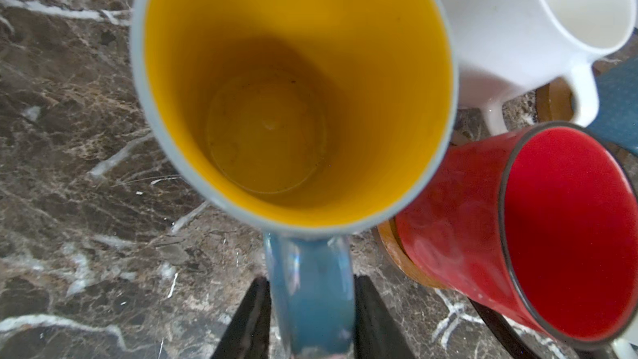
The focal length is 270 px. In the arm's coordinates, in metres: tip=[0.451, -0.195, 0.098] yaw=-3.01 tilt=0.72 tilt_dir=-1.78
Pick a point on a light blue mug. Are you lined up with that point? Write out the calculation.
Light blue mug: pixel (632, 112)
Where the gripper would land if it went straight down: (308, 297)
Error right in the image ≈ 0.267 m
Error up in the image ≈ 0.091 m
Image right, in the arm's axes = (cos(yaw), sin(yaw)) = (cos(-3.01), sin(-3.01)) = (-0.991, -0.131)
Image up, in the arm's axes = (-sin(yaw), cos(yaw)) = (0.131, -0.991)
Move = error right × image right + error up × image up = 0.267 × (-0.991, -0.131) + 0.091 × (0.131, -0.991) = (-0.253, -0.125) m
Goal = tip + move = (0.451, -0.195) + (-0.253, -0.125) = (0.198, -0.320) m
Distance to move = √((-0.253)² + (-0.125)²) = 0.282 m
Lined up (within 0.02 m)? 0.282 ≥ 0.02, so no
